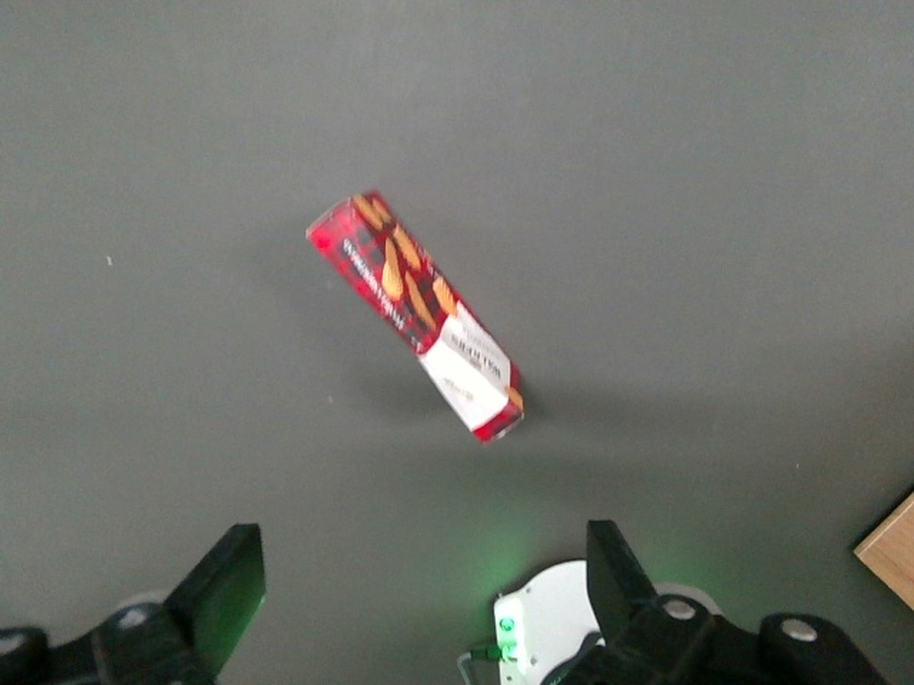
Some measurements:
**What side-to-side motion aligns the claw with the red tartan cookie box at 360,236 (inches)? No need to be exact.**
left 2 in

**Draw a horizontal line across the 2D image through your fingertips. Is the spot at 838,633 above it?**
no

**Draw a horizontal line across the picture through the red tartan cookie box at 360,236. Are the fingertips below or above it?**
below

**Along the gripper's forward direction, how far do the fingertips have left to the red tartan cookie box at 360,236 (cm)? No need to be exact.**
25 cm

